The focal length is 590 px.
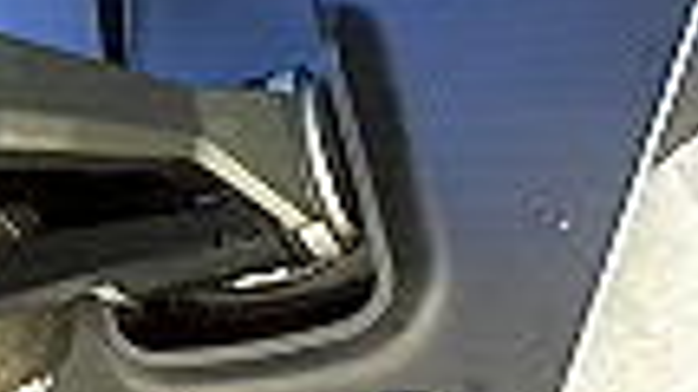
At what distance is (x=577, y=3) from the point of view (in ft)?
1.206

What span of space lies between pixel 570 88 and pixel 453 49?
0.072 metres

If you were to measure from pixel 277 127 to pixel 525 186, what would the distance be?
0.158 m

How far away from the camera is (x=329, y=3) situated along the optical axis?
395 millimetres

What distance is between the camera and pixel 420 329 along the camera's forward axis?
36.8cm

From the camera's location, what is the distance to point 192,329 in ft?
1.327

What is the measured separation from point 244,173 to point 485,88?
0.587 feet

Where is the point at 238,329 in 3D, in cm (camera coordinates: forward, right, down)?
(39.2, -7.4, 8.9)

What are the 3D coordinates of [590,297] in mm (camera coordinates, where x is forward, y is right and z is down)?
(356, 135, 57)

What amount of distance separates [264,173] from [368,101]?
0.415 feet

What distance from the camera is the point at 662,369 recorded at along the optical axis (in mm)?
662

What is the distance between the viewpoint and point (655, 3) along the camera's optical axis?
35.9cm

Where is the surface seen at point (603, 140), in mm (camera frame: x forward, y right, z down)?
(360, 145, -33)

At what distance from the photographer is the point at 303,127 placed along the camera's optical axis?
1.039 ft

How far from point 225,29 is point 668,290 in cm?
52.8

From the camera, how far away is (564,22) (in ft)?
1.207

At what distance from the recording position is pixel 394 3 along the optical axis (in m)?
0.386

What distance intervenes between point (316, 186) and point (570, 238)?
0.152 metres
